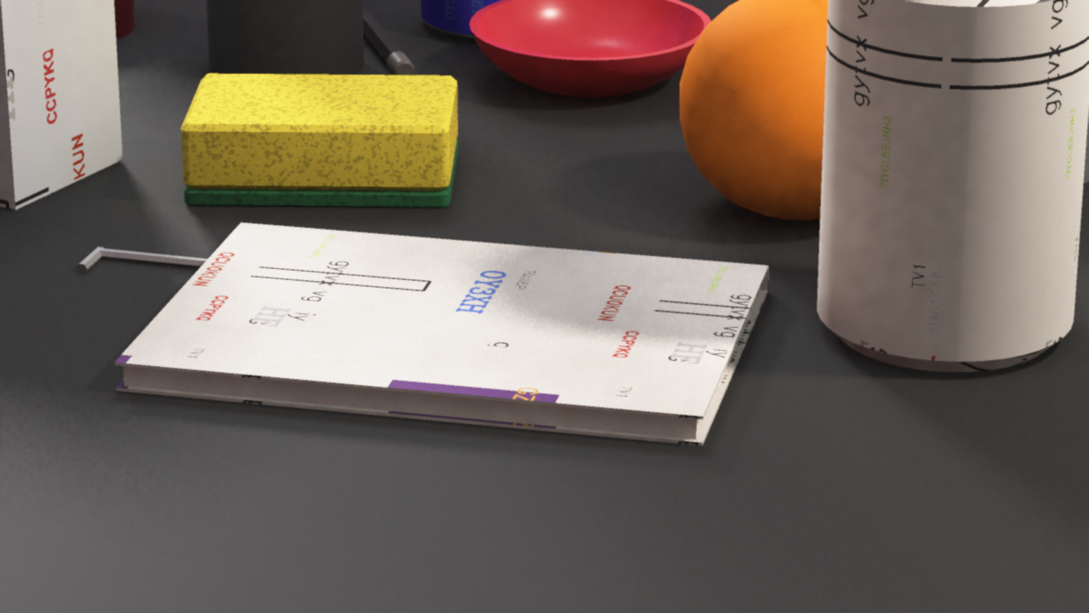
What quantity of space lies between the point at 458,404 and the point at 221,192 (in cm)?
19.5

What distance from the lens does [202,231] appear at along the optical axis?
1.01m

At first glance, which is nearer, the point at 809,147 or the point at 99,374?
the point at 99,374

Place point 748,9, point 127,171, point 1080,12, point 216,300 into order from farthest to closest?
1. point 127,171
2. point 748,9
3. point 216,300
4. point 1080,12

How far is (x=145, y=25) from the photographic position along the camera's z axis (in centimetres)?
123.0

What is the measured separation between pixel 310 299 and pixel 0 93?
0.15 metres

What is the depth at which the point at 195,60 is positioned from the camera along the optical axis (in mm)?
1186

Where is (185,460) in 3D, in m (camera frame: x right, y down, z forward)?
(-0.100, 0.043, 0.846)

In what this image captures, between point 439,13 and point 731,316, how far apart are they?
32.6cm

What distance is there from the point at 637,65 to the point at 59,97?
215 mm

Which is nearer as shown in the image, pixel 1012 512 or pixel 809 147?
pixel 1012 512

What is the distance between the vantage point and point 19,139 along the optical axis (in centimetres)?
102.4

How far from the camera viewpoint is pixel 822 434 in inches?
33.92

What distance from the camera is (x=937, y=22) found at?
2.814 ft

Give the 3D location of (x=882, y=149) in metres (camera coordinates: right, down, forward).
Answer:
(0.098, -0.045, 0.879)

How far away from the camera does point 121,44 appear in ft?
3.96

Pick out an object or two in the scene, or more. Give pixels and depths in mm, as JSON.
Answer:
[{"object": "bowl", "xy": [589, 38], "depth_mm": 1188}, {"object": "sponge", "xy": [321, 141], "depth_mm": 1023}]

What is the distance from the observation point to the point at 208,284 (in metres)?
0.94
